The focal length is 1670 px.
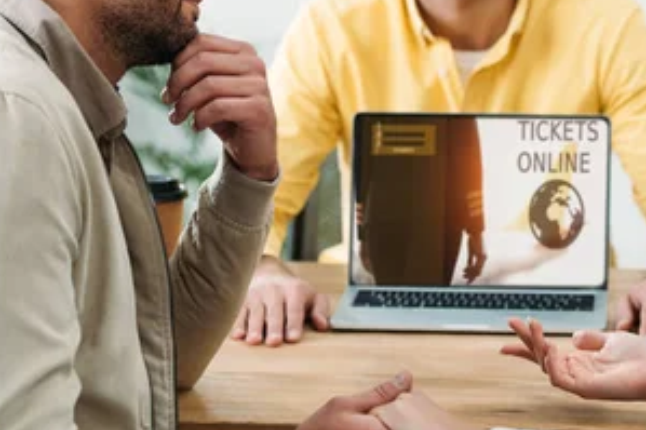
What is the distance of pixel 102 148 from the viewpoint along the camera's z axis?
1.64m

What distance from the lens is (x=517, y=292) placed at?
7.24 ft

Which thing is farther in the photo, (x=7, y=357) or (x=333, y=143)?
(x=333, y=143)

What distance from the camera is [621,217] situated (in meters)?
4.30

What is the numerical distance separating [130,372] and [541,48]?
4.92 ft

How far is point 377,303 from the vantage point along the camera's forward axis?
220cm

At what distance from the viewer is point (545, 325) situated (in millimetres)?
2102

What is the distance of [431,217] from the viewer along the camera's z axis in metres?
2.22

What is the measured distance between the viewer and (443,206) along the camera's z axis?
2.22m

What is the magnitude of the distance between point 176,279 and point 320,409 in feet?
1.02

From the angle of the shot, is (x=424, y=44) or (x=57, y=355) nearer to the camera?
(x=57, y=355)

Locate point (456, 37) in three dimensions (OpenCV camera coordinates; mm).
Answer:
(234, -310, 2910)

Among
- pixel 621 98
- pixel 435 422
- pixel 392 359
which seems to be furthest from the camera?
pixel 621 98

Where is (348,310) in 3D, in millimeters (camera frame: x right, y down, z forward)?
(34, 124, 2181)

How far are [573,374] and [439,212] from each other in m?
0.48

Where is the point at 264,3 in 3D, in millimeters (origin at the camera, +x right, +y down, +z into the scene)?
(-150, -543, 4283)

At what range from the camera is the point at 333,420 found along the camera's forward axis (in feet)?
5.43

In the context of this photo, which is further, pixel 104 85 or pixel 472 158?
pixel 472 158

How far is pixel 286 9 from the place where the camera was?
14.0 ft

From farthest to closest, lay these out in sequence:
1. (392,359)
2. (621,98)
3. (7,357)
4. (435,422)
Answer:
(621,98), (392,359), (435,422), (7,357)

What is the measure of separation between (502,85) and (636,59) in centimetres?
24

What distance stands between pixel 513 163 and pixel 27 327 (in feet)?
3.28

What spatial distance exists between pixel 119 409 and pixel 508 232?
842 millimetres
